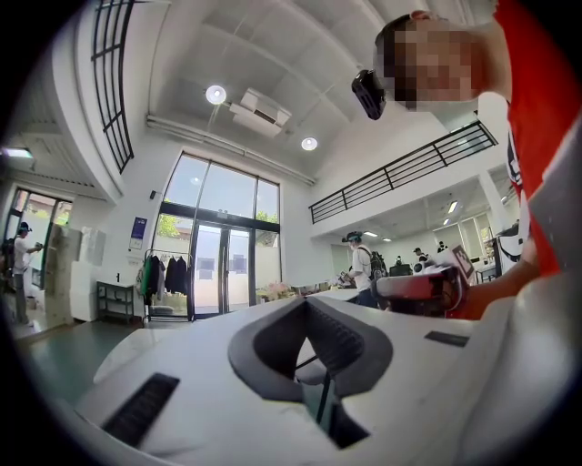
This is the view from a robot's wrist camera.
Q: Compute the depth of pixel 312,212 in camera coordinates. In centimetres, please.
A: 533.9 centimetres from the camera.
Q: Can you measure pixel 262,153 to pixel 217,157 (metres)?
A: About 1.528 metres, straight-line.
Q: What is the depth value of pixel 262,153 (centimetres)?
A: 436.3 centimetres or so.
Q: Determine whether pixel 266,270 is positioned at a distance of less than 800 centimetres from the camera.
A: Yes.
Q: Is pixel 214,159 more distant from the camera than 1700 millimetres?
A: Yes.
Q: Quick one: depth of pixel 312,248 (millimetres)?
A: Its depth is about 5000 millimetres.
